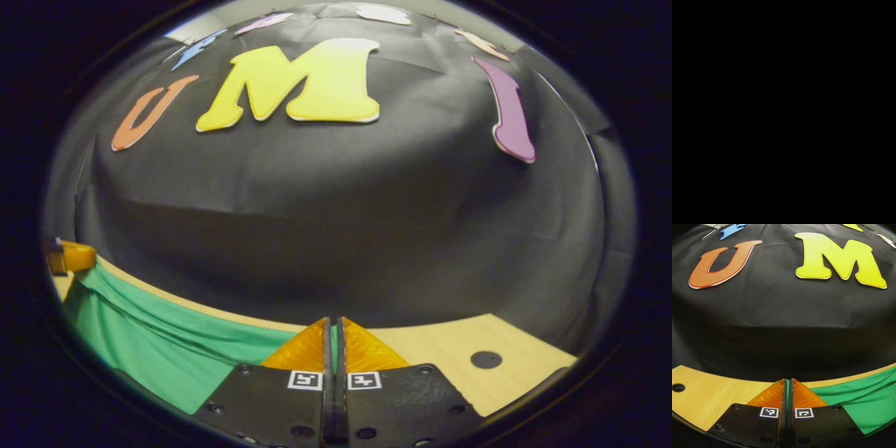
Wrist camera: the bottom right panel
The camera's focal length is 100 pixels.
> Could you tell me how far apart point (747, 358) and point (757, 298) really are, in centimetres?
approximately 20.5 cm
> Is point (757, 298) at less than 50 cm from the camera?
yep
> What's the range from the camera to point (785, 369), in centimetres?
approximately 28.9 cm
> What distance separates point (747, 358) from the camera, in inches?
approximately 11.4 in
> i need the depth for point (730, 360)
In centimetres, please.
approximately 29.4 cm
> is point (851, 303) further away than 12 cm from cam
yep
